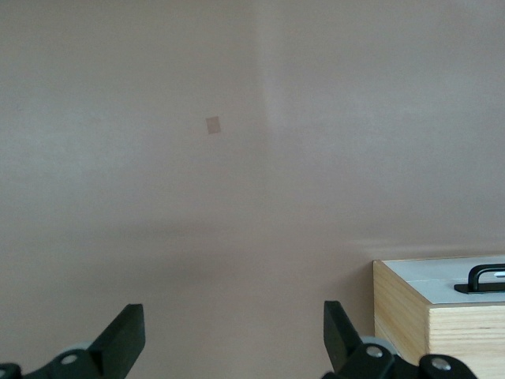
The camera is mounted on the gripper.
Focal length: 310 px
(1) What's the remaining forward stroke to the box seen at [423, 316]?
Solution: around 22.0 centimeters
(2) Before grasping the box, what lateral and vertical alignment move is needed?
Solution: right by 22.8 centimeters, down by 11.7 centimeters
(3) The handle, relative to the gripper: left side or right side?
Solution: right
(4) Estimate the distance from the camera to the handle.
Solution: around 41.5 centimeters
